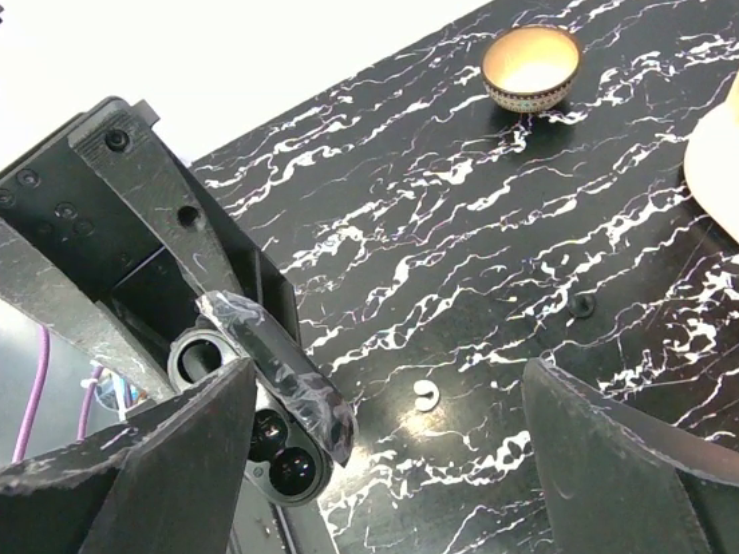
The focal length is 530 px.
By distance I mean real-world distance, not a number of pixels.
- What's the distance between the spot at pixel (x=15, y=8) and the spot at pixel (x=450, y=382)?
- 591 mm
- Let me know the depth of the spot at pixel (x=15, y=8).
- 572 mm
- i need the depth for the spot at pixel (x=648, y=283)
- 491 mm
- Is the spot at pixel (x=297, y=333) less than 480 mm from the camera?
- yes
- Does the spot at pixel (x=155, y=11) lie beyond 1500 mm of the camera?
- no
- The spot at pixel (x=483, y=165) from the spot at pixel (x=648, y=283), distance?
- 225 mm
